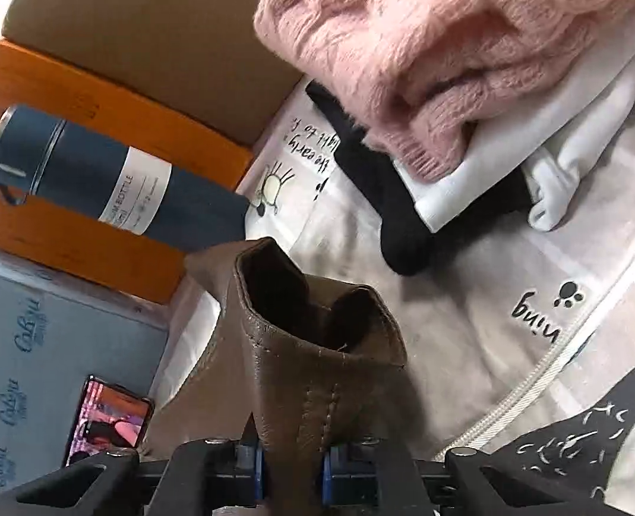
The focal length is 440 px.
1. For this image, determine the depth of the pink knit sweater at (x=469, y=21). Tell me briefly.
Along the camera's viewing axis, the pink knit sweater at (x=469, y=21) is 122 mm out.
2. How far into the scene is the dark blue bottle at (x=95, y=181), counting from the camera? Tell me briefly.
The dark blue bottle at (x=95, y=181) lies at roughly 303 mm from the camera.
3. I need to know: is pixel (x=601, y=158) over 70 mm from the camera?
yes
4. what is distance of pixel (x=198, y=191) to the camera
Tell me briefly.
The estimated depth of pixel (x=198, y=191) from the camera is 351 mm.
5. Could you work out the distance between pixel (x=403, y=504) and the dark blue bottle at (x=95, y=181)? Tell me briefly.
The straight-line distance between pixel (x=403, y=504) and the dark blue bottle at (x=95, y=181) is 315 mm.
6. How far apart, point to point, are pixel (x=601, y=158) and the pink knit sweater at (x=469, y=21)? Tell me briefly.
From pixel (x=601, y=158) to the pink knit sweater at (x=469, y=21) it is 68 mm.
